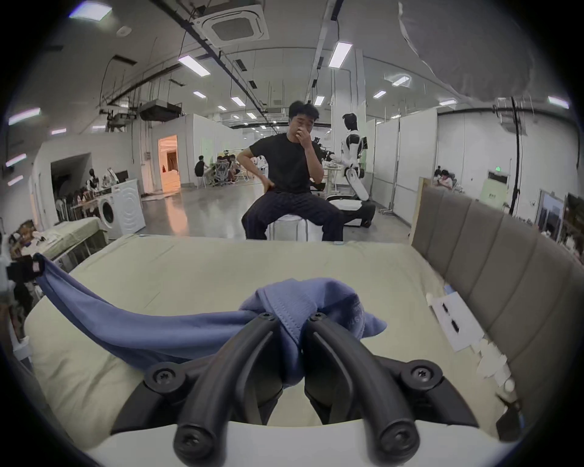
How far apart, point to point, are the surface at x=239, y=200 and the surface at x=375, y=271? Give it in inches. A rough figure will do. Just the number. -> 152
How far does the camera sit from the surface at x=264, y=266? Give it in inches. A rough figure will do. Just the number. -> 27
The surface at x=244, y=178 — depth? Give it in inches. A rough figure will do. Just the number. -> 259
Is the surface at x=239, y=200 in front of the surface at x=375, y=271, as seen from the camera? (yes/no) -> No.
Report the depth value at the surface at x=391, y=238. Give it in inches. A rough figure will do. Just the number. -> 80
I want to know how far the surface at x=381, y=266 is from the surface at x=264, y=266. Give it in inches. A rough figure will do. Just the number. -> 19
